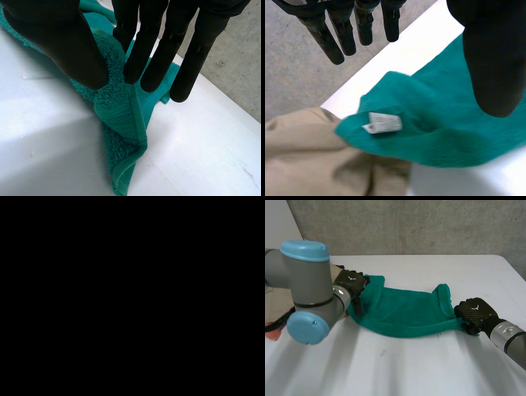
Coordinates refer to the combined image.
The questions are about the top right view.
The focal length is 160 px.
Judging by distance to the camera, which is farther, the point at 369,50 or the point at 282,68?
the point at 369,50

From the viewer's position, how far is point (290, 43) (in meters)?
0.522

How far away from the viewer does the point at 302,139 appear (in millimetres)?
211

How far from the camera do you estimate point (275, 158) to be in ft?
0.637

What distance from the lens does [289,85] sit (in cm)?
56.3

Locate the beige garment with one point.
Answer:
(302,151)

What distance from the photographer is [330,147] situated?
8.69 inches

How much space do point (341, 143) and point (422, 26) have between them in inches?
21.55

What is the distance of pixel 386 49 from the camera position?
661 millimetres

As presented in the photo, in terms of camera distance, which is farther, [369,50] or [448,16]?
[369,50]

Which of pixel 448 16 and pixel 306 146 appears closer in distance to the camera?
pixel 306 146

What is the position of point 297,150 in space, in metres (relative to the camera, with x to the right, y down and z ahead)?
(-0.128, 0.066, 0.206)

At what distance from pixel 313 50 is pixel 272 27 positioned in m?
0.124

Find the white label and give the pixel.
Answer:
(383, 122)

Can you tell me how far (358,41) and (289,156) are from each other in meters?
0.515

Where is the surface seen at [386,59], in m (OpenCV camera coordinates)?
(-0.036, -0.151, 0.606)

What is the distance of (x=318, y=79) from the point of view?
1.972ft

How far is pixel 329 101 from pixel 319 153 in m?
0.440

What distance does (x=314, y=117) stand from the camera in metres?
0.269
